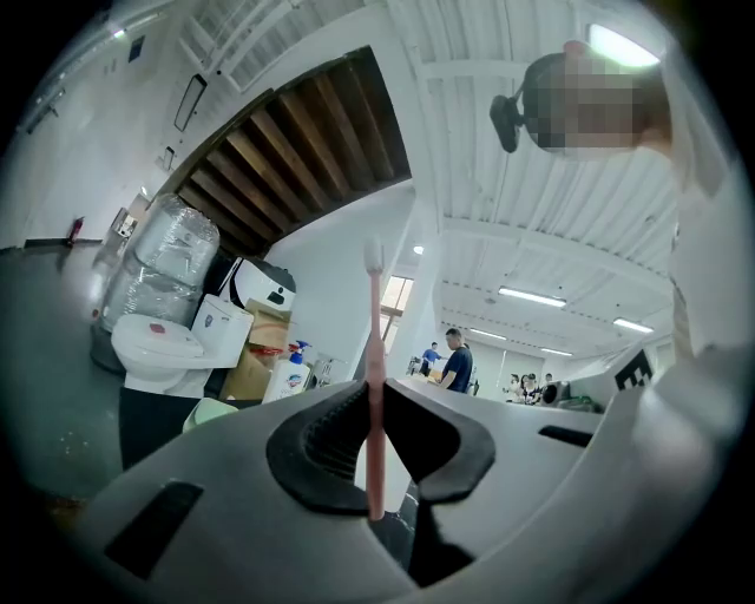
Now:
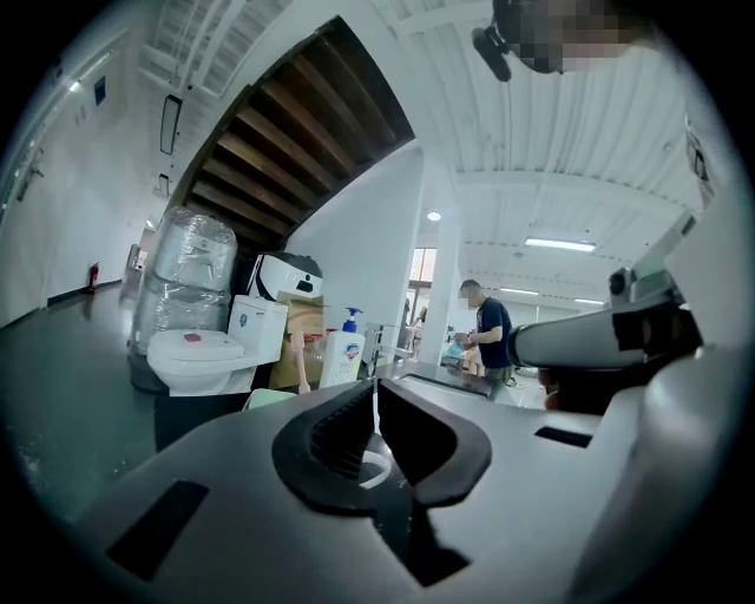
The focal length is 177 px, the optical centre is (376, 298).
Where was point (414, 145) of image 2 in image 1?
[409, 184]
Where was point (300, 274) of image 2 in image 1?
[273, 285]
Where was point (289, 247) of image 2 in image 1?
[270, 255]
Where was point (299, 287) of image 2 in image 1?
[270, 298]
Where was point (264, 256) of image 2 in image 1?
[243, 260]
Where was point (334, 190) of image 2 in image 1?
[325, 210]
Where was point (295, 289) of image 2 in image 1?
[266, 299]
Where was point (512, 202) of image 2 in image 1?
[492, 251]
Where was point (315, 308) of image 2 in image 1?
[281, 322]
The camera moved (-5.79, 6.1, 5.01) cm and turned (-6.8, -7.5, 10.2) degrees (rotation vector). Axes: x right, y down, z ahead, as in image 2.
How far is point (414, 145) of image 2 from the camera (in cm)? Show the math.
In image 1: (409, 184)
Lens distortion: too large to triangulate
Depth by eye ≈ 147.9 cm
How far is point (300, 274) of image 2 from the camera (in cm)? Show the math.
In image 1: (273, 285)
Lens distortion: too large to triangulate
Depth by eye ≈ 130.0 cm
